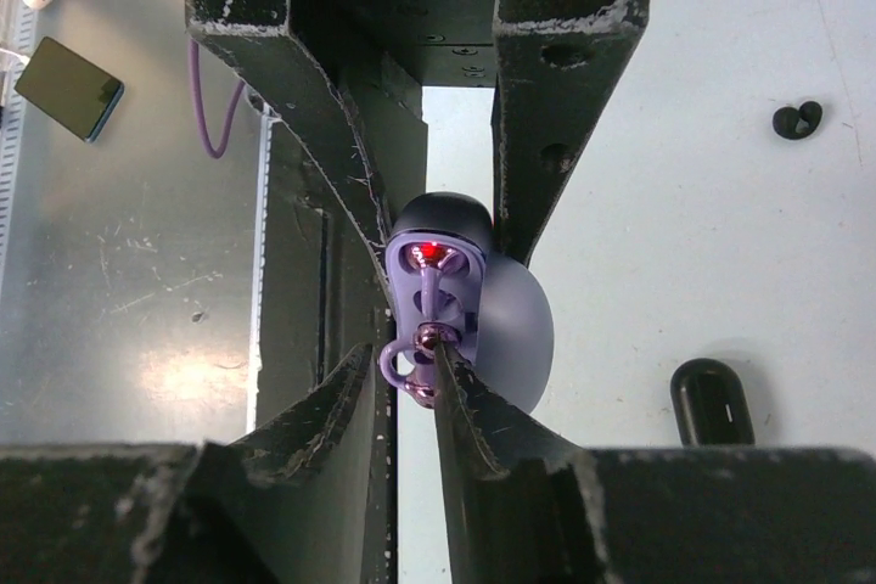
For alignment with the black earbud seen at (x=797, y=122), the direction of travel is right.
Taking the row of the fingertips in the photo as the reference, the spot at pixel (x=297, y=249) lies above it.
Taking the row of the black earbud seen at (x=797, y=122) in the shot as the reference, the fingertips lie below it.
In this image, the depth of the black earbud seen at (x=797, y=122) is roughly 331 mm.
